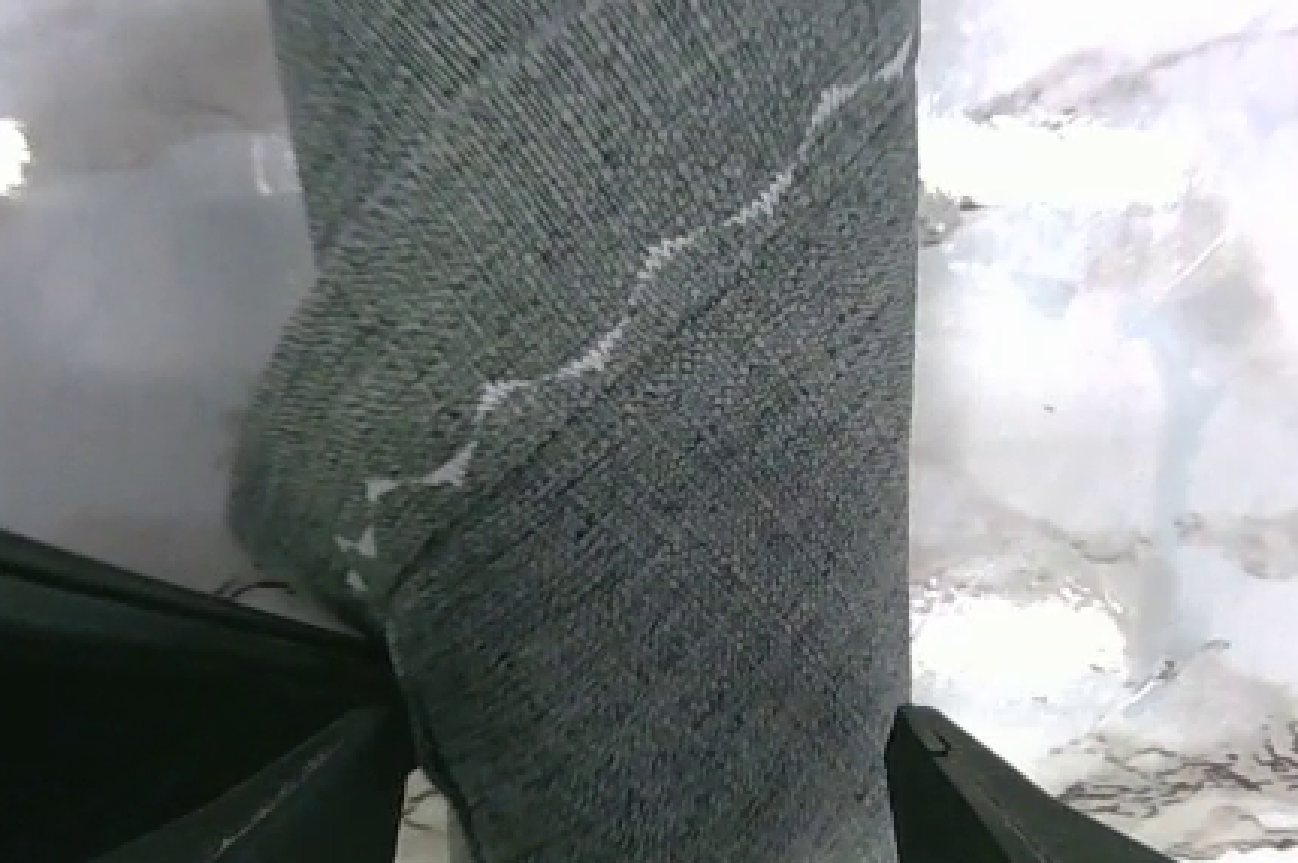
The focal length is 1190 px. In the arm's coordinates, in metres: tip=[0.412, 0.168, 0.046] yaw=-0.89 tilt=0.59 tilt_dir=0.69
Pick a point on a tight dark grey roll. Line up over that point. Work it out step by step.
Tight dark grey roll: pixel (578, 426)
Going straight down, the gripper lands at: (642, 739)
Gap right in the image ≈ -0.005 m
Gap up in the image ≈ 0.041 m
Image right, in the arm's axes = (cos(yaw), sin(yaw)) = (cos(-0.89), sin(-0.89)) = (0.629, -0.777)
Image up, in the arm's axes = (-sin(yaw), cos(yaw)) = (0.777, 0.629)
Move = gap right * image right + gap up * image up = -0.005 * (0.629, -0.777) + 0.041 * (0.777, 0.629) = (0.029, 0.030) m
Target = tip + move = (0.412, 0.168) + (0.029, 0.030) = (0.441, 0.198) m
Length of the move = sqrt(0.029^2 + 0.030^2) = 0.042 m
Already lined up (within 0.02 m)? 0.042 >= 0.02, so no
